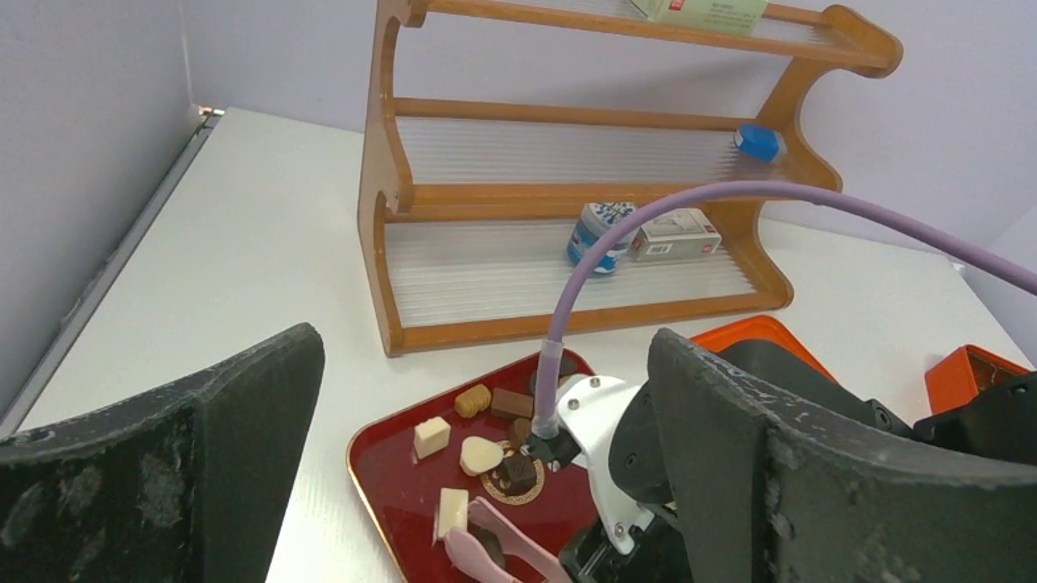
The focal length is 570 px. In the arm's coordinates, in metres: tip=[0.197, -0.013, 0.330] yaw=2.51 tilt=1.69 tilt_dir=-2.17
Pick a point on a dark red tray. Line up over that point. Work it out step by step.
Dark red tray: pixel (399, 491)
Spot straight below the gripper: below the picture
Gap right in the picture ~ 0.007 m
Gap up in the picture ~ 0.102 m
Picture right, in the arm's axes = (cos(yaw), sin(yaw)) = (cos(2.51), sin(2.51)) = (-0.807, 0.590)
Picture up, in the arm's axes = (-sin(yaw), cos(yaw)) = (-0.590, -0.807)
Move = gap right * picture right + gap up * picture up = 0.007 * (-0.807, 0.590) + 0.102 * (-0.590, -0.807) = (-0.066, -0.078) m
New position = tip + move = (0.197, -0.013) + (-0.066, -0.078) = (0.131, -0.091) m
Length of the move = sqrt((-0.066)**2 + (-0.078)**2) = 0.102 m
Already lined up (within 0.02 m)? 0.102 >= 0.02, so no
